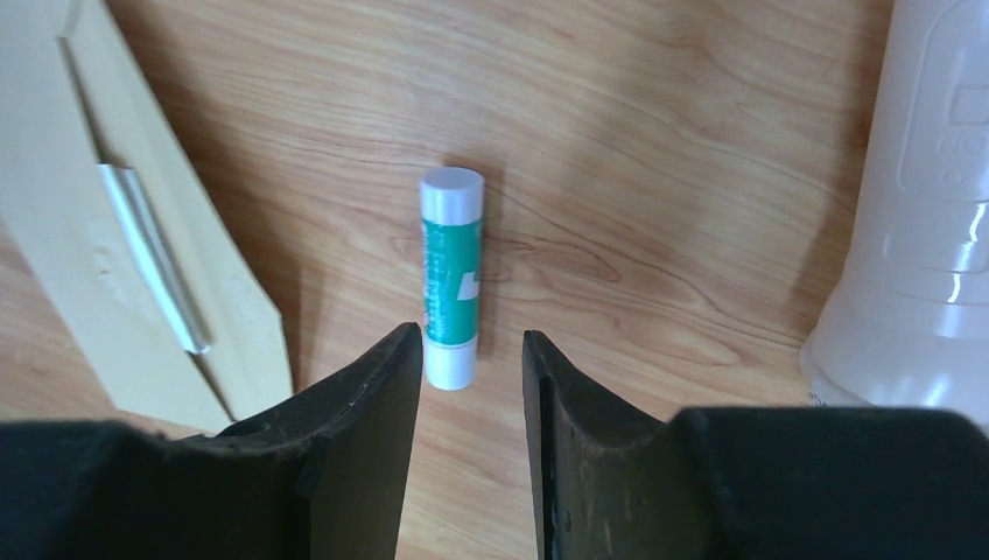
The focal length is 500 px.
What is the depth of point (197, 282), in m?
0.227
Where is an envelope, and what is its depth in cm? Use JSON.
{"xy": [91, 148], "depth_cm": 20.0}
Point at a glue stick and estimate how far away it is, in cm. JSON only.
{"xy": [451, 186], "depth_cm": 15.1}
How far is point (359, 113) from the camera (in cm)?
16.3
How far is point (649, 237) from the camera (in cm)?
15.8
